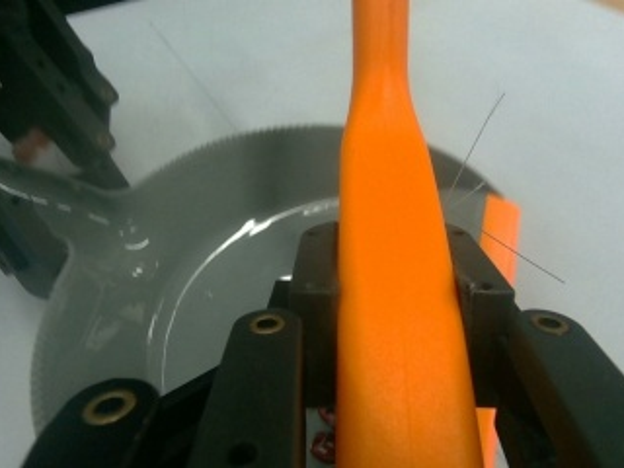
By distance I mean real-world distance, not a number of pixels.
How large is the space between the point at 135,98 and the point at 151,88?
13mm

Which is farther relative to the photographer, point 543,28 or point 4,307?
point 543,28

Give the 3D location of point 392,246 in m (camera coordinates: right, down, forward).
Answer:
(0.017, 0.003, 0.086)

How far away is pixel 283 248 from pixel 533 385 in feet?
0.46

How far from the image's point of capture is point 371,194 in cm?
9.4

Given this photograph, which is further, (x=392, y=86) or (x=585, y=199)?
(x=585, y=199)

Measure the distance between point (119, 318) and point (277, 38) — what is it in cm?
23.7

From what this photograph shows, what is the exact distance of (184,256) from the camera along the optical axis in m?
0.19

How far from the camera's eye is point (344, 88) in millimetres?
268

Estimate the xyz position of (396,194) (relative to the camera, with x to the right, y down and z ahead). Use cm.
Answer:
(1.9, -0.9, 9.3)

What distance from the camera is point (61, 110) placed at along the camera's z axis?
0.564 ft

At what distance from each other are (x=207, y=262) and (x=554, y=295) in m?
0.15

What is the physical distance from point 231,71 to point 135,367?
0.676 feet

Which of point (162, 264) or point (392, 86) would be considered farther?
point (162, 264)

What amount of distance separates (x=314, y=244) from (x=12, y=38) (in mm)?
153

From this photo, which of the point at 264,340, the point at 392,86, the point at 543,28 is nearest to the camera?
the point at 264,340

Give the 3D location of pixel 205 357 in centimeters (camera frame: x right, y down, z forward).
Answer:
(-4.0, 4.7, 16.4)

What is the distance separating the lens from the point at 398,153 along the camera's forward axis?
0.10 metres

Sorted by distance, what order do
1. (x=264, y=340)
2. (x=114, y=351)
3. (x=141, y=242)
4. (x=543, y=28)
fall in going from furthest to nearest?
1. (x=543, y=28)
2. (x=141, y=242)
3. (x=114, y=351)
4. (x=264, y=340)

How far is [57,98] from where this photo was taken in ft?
0.56

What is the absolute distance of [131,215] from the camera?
0.570 ft

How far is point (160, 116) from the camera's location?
0.27m

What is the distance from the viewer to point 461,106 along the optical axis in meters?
0.25
